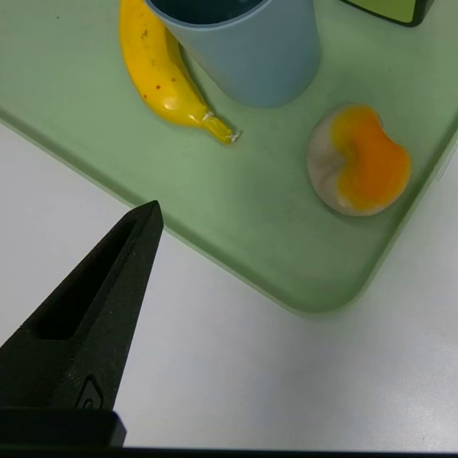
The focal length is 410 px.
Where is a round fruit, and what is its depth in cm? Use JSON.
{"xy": [358, 159], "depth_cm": 20.8}
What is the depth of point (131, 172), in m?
0.28
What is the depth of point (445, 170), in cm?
24.4
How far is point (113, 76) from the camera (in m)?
0.29
